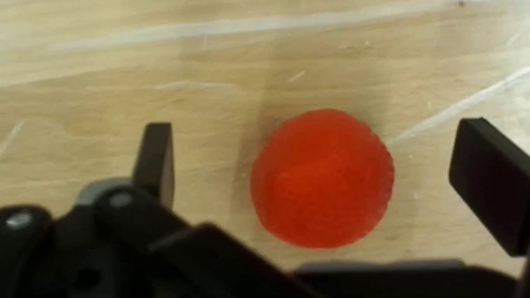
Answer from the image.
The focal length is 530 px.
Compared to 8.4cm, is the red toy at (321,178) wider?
No.
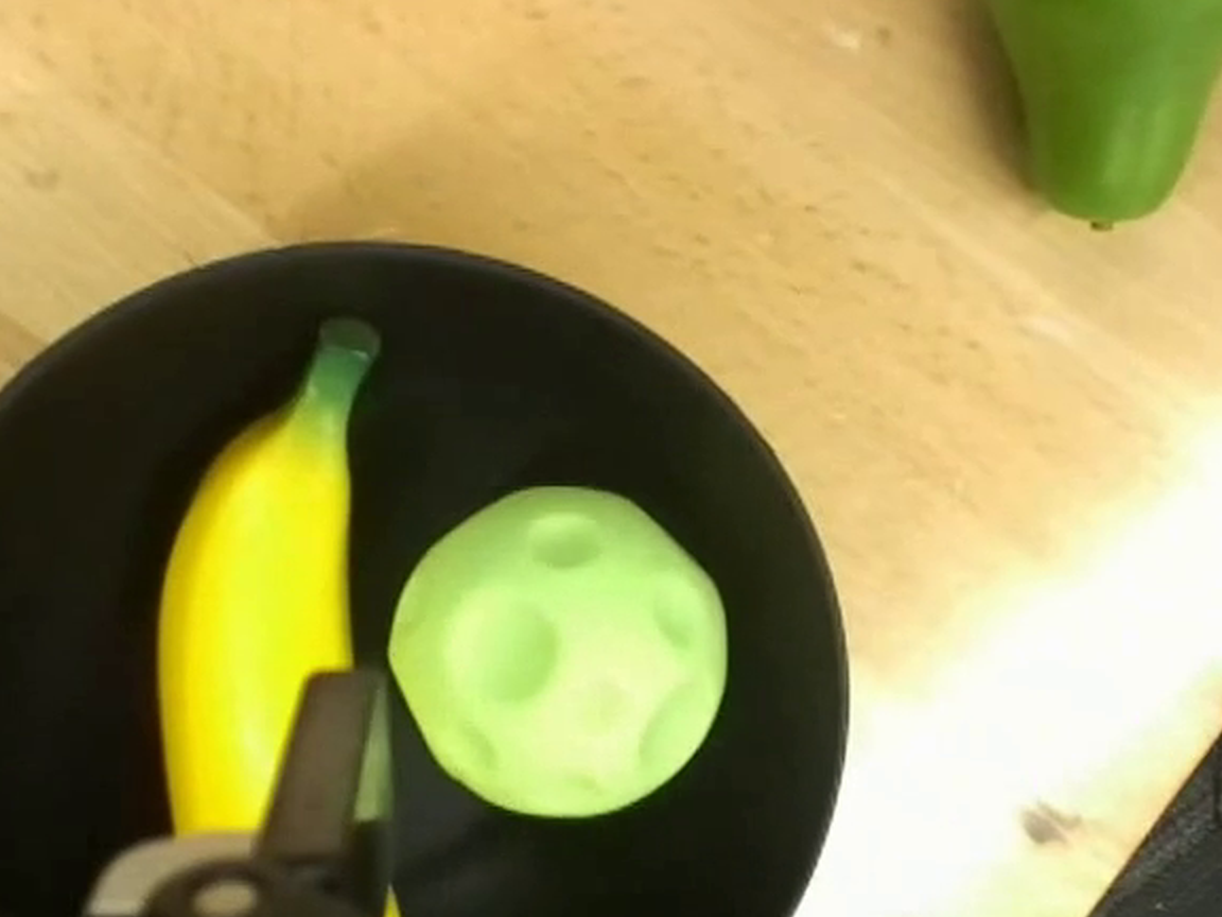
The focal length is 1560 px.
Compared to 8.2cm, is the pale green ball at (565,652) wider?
No.
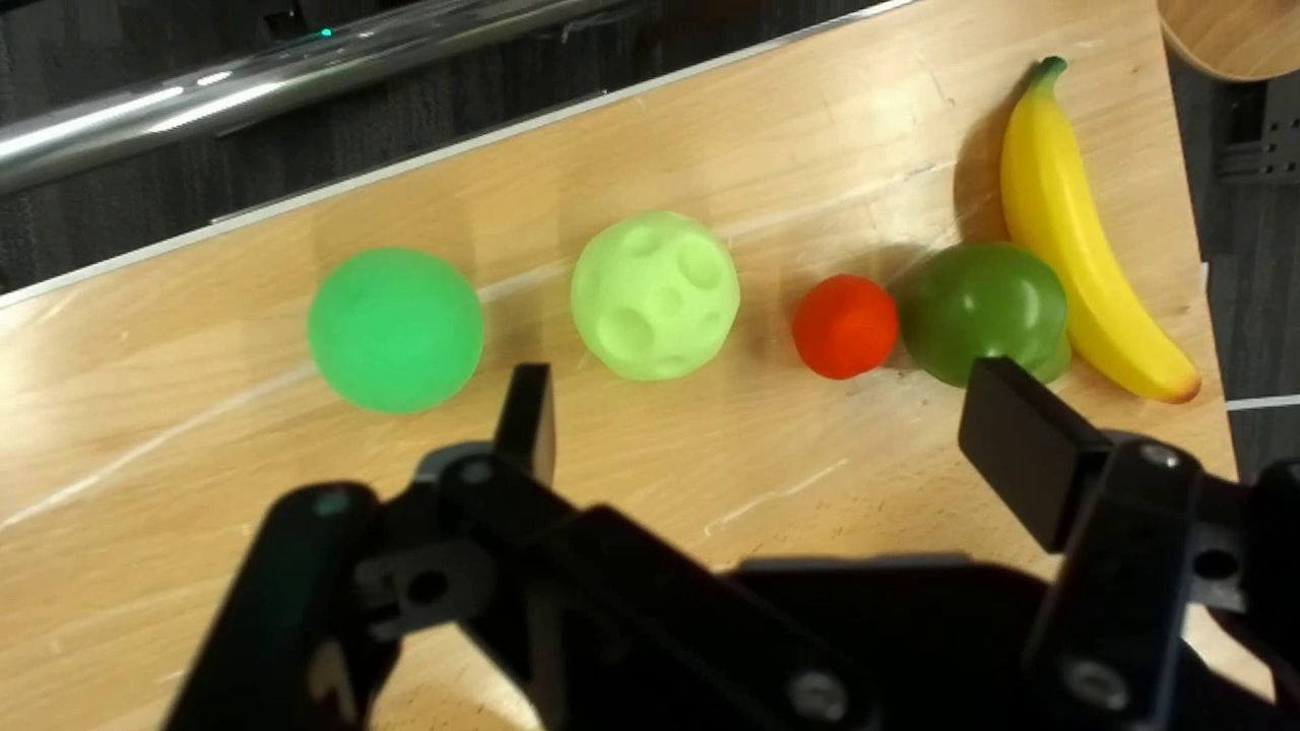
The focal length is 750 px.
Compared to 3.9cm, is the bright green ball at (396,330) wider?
Yes.
